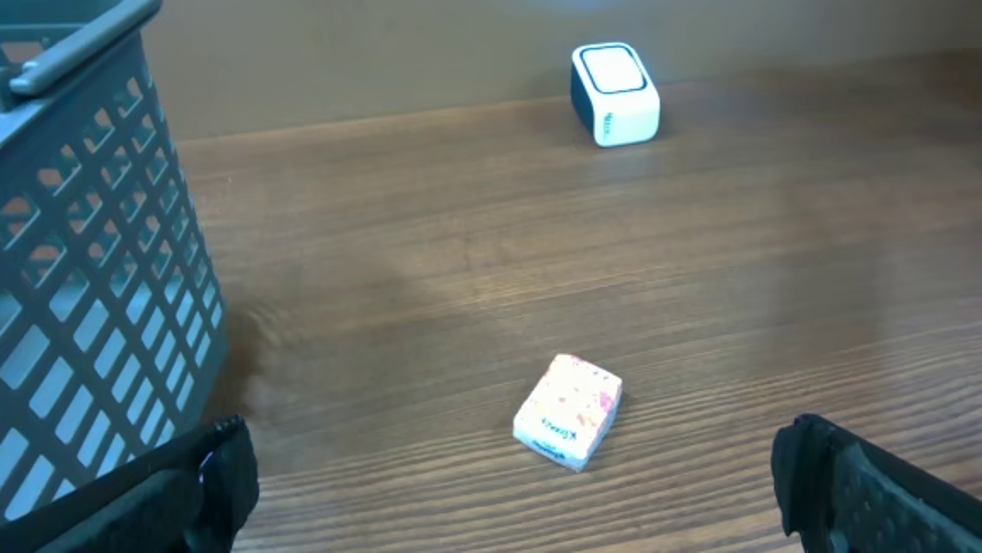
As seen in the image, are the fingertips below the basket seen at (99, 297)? yes
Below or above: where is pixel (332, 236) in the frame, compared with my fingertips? above
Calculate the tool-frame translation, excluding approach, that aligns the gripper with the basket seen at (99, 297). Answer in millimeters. 214 mm to the left; 72 mm down
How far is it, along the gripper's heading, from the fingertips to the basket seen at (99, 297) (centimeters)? 16.6 cm
